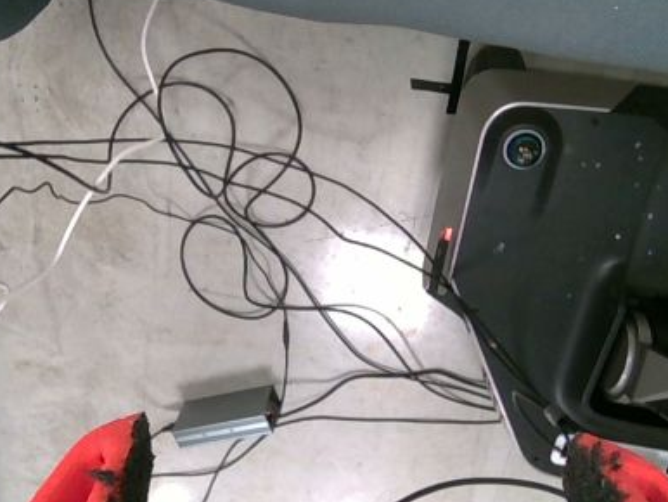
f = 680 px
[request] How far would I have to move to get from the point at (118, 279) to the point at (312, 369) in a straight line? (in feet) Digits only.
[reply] 1.4
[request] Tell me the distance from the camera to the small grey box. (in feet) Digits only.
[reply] 4.5
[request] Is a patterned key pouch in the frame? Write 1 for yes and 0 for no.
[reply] 0
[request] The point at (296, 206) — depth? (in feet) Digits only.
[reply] 4.1
